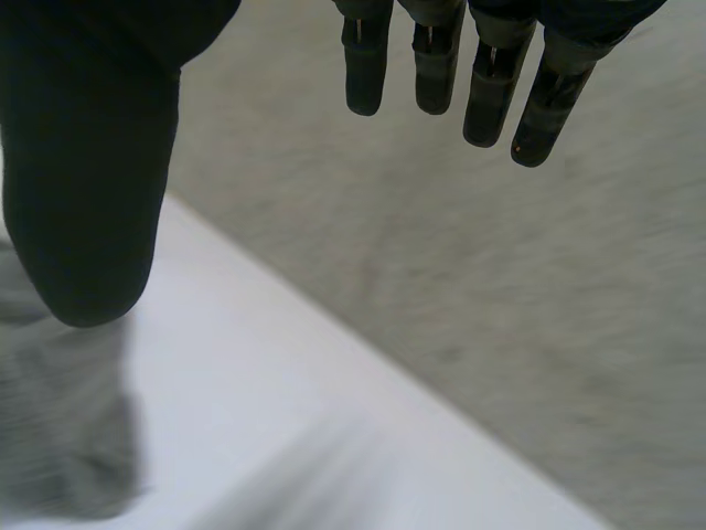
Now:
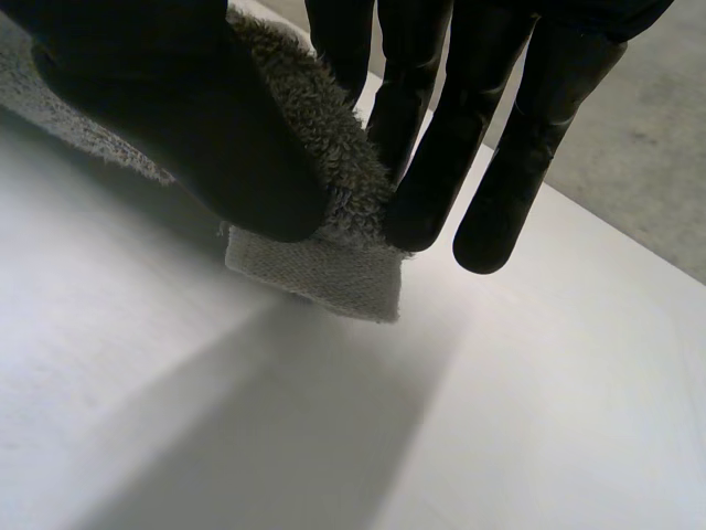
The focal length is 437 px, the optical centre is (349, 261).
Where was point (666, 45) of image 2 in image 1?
[571, 354]
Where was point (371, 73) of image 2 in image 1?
[327, 334]
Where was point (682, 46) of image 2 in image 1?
[583, 357]
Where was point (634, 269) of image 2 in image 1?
out of view
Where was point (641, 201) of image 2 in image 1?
[570, 479]
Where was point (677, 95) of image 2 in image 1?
[586, 393]
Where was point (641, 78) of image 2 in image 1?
[556, 376]
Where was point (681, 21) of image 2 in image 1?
[579, 338]
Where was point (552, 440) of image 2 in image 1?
out of view
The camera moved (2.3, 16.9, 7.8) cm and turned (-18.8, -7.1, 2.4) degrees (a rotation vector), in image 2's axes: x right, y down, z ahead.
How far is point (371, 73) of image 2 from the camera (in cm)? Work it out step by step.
Same point in image 1: (327, 334)
Lens distortion: small
Corrected for the turn = (327, 334) rotated by (18.8, 7.1, -2.4) degrees = (382, 189)
Disparity in y = 189 - 73 = 116 px
Pixels from centre = 189 - 261 = -72 px
Depth = (focal length * move down - pixels from centre * move ahead) / disparity = (437 * 16.9 - (-72) * 7.8) / 116 = (7385.3 - (-561.6)) / 116 = 7946.9 / 116 = 68.5 cm
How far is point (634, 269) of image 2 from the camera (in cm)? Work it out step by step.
Same point in image 1: out of view, so can't triangulate
Estimated depth ~ 48.7 cm
